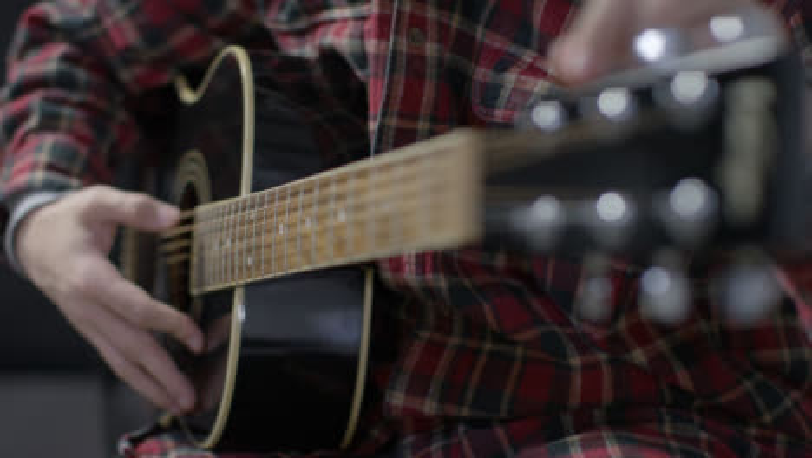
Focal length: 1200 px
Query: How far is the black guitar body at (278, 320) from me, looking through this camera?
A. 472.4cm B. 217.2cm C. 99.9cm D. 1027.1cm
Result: C
